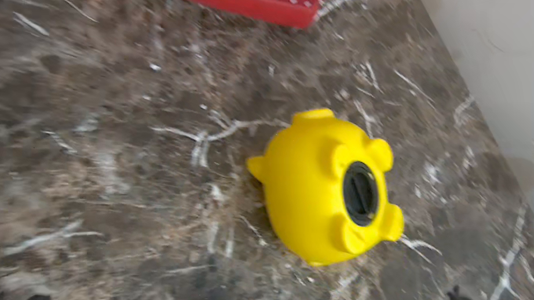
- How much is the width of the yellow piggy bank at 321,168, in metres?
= 0.111
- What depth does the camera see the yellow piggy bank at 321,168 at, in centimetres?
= 28.3
